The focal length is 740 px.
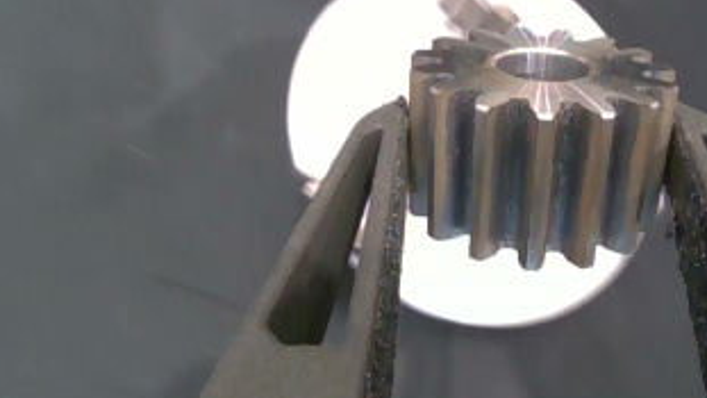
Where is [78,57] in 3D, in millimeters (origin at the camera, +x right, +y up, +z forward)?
(-88, 47, 255)

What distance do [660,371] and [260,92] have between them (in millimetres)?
181

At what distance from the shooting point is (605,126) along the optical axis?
0.10m

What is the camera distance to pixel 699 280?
0.09 metres

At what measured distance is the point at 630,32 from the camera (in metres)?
0.30

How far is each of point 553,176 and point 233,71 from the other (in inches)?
7.00

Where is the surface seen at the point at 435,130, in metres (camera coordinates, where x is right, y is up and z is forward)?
(0.012, 0.010, 0.109)

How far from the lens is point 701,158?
96 millimetres

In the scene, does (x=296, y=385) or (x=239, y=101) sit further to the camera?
(x=239, y=101)

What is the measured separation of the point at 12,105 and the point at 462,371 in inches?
6.67

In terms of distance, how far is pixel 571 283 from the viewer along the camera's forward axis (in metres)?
0.27

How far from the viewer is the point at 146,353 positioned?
0.24 m

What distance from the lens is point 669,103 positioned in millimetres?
103

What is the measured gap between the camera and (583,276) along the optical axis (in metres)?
0.27

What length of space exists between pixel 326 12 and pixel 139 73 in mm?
67

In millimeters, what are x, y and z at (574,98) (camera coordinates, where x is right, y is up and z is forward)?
(32, 15, 104)

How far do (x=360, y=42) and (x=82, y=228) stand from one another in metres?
0.11

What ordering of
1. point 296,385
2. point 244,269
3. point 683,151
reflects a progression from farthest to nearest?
point 244,269, point 683,151, point 296,385

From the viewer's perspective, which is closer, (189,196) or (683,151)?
(683,151)

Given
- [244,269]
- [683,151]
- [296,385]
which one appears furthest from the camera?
[244,269]

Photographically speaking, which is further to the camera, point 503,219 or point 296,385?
point 503,219

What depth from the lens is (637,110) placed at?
0.10m

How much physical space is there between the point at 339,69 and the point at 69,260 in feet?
0.35
